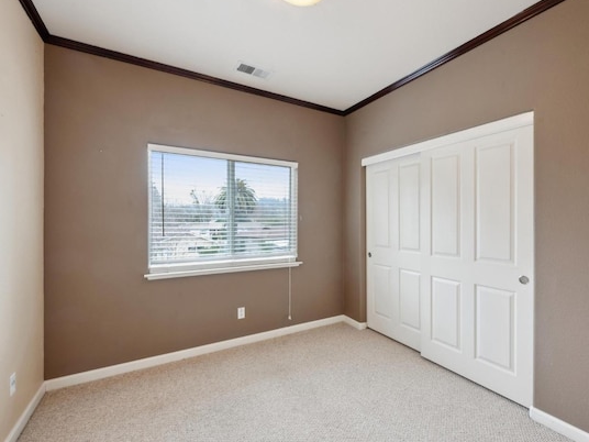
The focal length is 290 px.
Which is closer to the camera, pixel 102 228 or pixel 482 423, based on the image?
pixel 482 423

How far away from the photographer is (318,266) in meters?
3.72

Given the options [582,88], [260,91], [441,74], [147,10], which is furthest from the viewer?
[260,91]

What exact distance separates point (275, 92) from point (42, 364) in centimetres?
324

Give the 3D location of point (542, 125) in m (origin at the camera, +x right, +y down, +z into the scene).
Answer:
(1.68, -0.64, 1.84)

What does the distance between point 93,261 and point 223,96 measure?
77.4 inches

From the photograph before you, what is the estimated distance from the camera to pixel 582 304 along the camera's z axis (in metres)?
1.65

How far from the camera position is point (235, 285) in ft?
10.6

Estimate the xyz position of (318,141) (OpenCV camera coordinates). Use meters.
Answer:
(0.32, -1.01, 3.70)

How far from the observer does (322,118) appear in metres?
3.72

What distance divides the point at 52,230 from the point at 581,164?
3.79 meters

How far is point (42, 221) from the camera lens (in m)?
2.44

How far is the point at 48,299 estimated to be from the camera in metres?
2.49

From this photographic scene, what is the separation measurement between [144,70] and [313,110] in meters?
1.83

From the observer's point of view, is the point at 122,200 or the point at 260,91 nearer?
the point at 122,200

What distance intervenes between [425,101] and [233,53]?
1828 millimetres

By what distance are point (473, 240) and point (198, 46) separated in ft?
9.26

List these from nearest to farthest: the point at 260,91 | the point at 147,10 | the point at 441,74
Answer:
the point at 147,10 → the point at 441,74 → the point at 260,91

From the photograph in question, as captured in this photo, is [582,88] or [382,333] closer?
[582,88]

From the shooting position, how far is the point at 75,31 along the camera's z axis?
2398 mm

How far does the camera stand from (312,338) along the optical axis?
133 inches

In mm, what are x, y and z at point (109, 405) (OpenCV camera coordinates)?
(-1337, 1343, 2263)

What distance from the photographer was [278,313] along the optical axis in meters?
3.45
